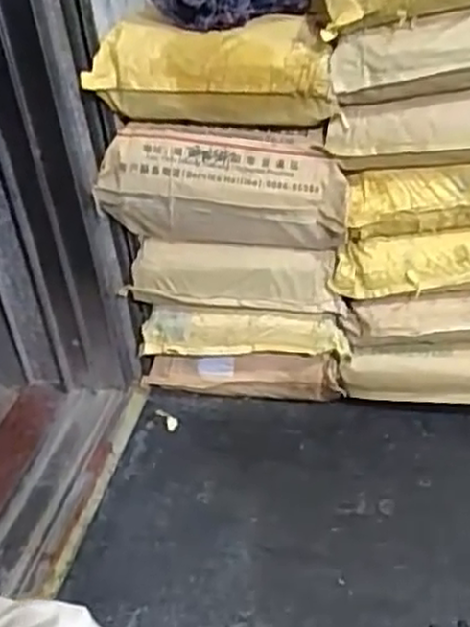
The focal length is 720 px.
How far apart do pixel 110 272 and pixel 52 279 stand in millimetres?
130

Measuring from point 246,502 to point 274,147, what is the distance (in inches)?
25.06

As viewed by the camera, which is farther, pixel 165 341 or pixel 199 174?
pixel 165 341

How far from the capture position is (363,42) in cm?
116.9

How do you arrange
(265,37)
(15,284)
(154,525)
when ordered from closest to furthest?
(265,37)
(154,525)
(15,284)

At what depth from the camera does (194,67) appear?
120.3cm

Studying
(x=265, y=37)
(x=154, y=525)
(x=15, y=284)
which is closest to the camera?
(x=265, y=37)

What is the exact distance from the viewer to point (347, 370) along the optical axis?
4.769ft

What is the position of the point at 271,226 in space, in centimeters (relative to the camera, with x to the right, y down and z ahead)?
(6.8, -15.9, 132.1)

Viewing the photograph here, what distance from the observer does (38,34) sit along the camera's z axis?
1221 mm

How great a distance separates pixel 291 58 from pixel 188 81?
0.17m

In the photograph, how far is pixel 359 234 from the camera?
132.9cm

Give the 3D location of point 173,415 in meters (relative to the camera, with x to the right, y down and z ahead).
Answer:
(-0.130, 0.217, 1.554)

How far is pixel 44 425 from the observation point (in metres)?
1.52

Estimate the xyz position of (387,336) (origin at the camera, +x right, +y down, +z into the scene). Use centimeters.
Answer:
(30.0, 4.6, 140.1)

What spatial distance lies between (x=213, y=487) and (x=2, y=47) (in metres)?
0.84

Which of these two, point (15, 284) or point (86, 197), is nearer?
point (86, 197)

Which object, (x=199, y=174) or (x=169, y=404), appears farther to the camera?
(x=169, y=404)

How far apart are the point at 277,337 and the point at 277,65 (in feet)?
1.69

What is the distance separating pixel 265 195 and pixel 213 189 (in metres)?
0.09

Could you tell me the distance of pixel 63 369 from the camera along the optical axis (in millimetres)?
1595

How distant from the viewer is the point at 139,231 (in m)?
1.40

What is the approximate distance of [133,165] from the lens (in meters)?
1.32
